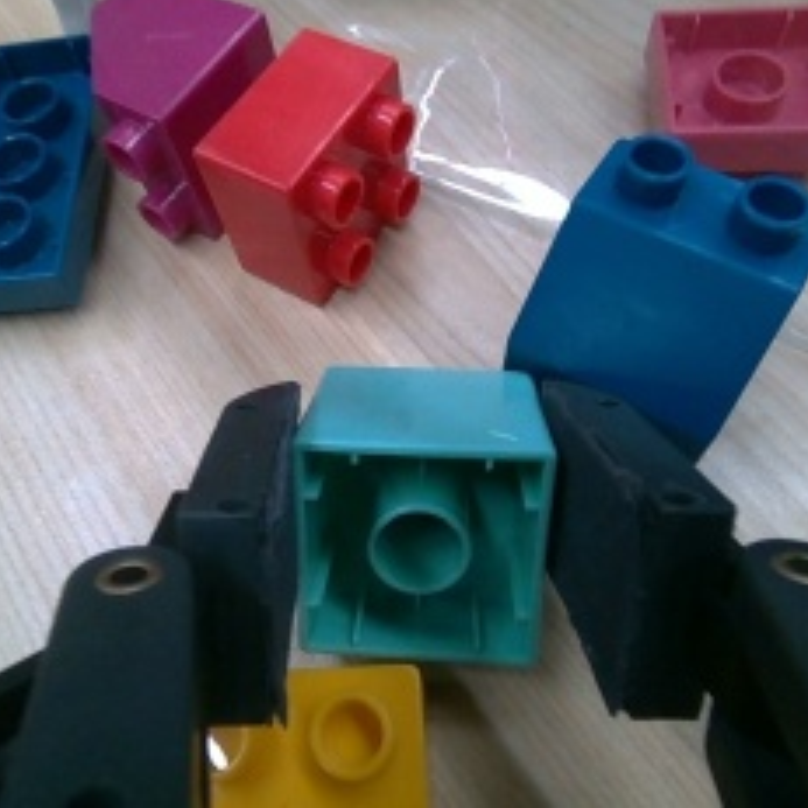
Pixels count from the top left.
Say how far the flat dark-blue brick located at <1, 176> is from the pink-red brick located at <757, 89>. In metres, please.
Close to 0.146 m.

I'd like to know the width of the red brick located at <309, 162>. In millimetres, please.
Roughly 40 mm.

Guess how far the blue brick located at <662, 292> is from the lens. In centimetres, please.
The blue brick located at <662, 292> sits about 10.2 cm away.

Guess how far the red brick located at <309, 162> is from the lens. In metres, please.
I'd estimate 0.114 m.

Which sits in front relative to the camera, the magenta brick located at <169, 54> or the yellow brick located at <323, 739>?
That would be the yellow brick.

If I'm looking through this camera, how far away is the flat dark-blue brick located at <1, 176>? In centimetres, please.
Looks like 15.3 cm.

